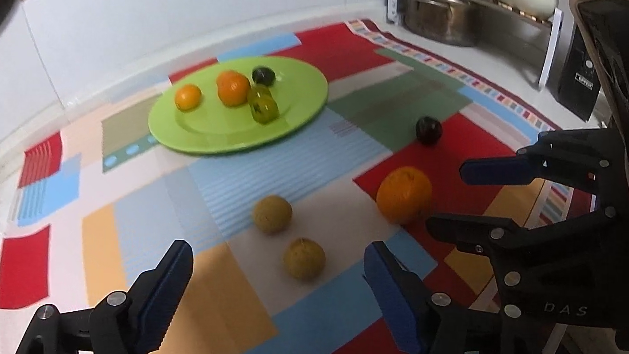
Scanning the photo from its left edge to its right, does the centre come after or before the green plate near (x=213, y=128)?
after
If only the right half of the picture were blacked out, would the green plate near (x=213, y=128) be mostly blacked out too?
no
